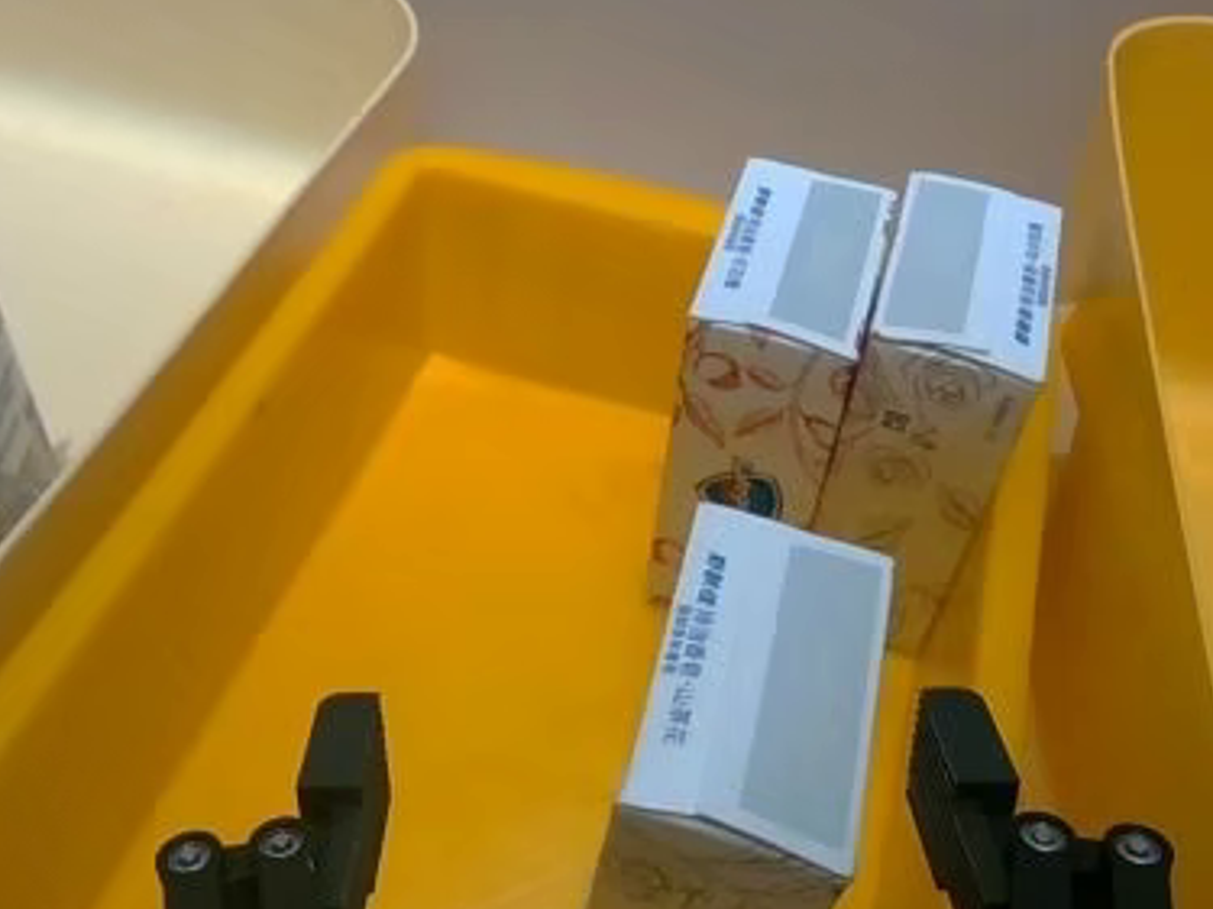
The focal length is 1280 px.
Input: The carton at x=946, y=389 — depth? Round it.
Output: 26 cm
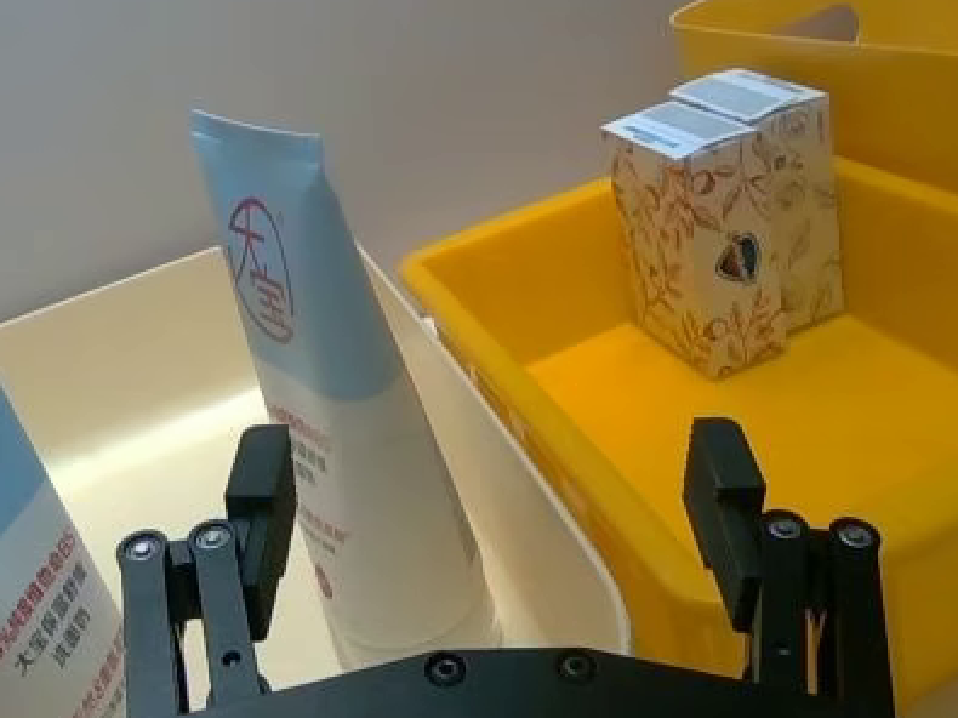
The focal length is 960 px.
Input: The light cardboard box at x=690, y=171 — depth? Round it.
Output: 35 cm
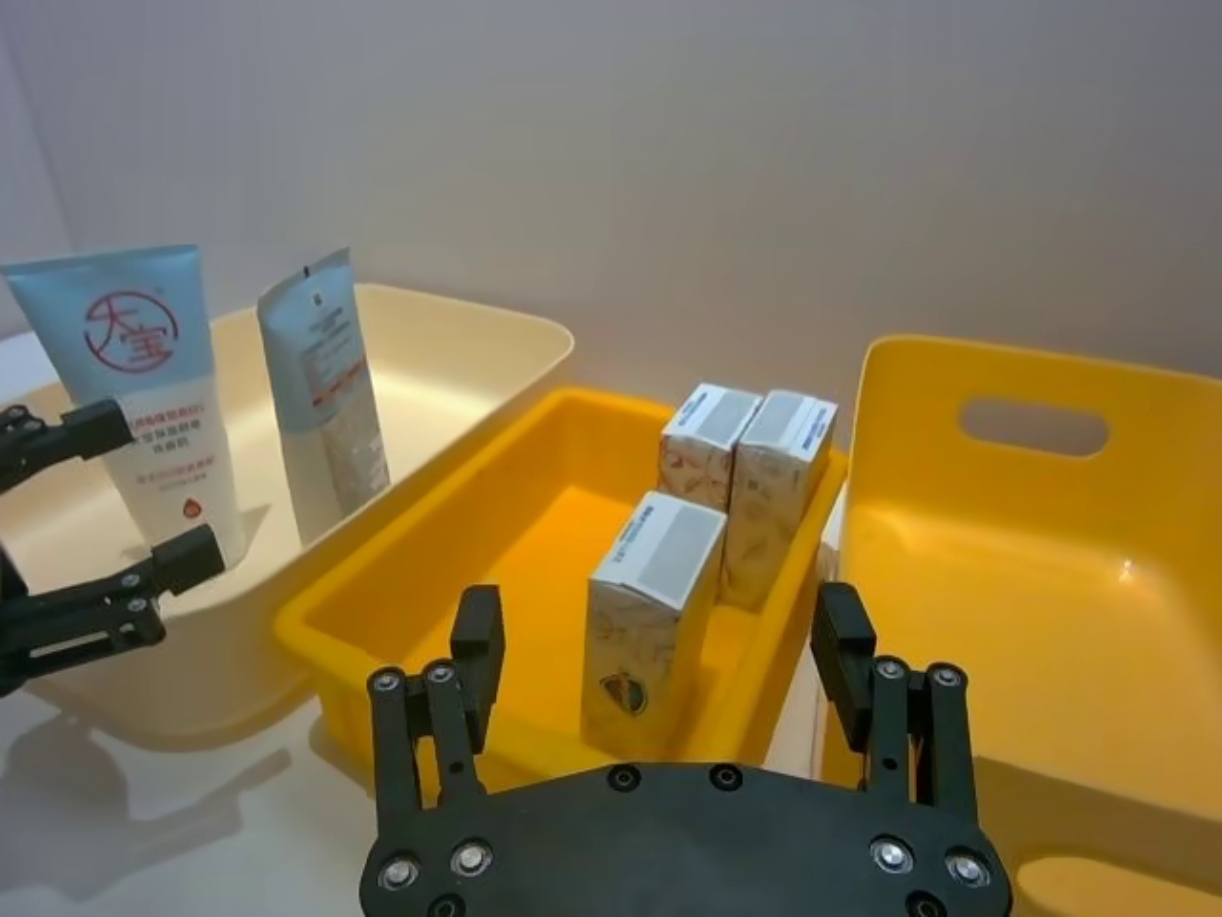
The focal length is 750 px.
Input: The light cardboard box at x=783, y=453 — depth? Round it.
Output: 34 cm
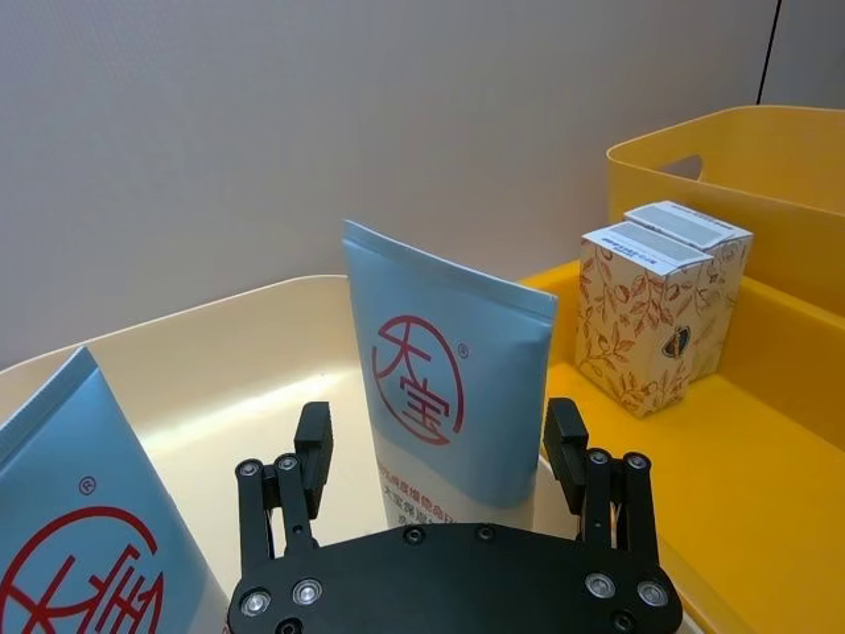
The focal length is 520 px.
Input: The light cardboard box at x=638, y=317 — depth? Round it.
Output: 28 cm
